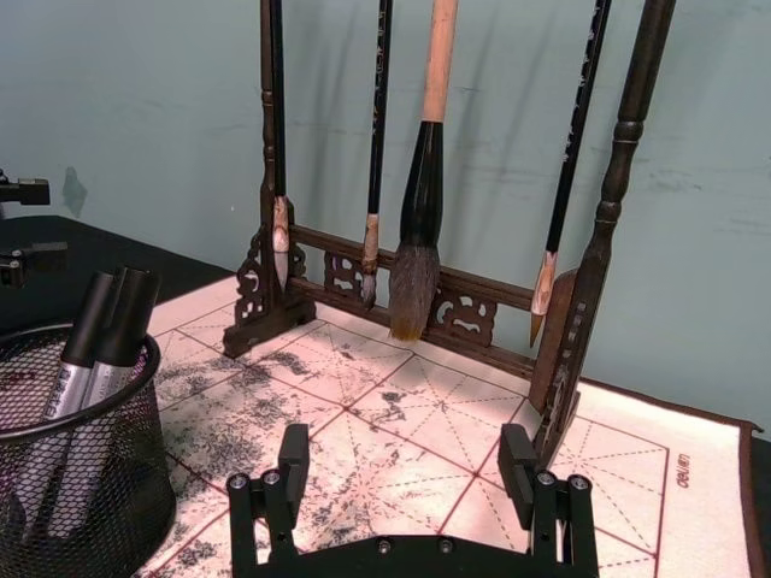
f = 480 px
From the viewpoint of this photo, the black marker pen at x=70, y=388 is 8.4 inches away.
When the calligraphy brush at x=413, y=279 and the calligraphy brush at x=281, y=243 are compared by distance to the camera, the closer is the calligraphy brush at x=413, y=279.
